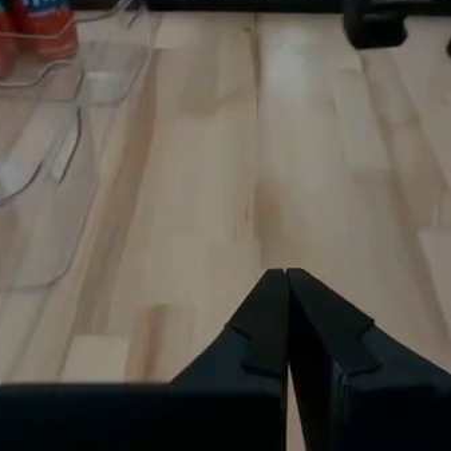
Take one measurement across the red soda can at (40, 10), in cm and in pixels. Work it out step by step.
Actual size ≈ 6.2 cm
Endpoints: (17, 18), (67, 2)
Size in pixels = √((67 - 17)² + (18 - 2)²) = 52 px
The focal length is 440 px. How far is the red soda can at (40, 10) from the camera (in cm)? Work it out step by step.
Depth = focal length · actual size / size in pixels = 440 · 6.2 / 52 = 52.5 cm
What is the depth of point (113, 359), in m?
0.300
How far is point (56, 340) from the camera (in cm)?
30.9
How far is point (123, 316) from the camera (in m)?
0.323
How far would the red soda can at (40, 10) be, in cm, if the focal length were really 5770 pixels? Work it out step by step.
Depth = focal length · actual size / size in pixels = 5770 · 6.2 / 52 = 688.0 cm
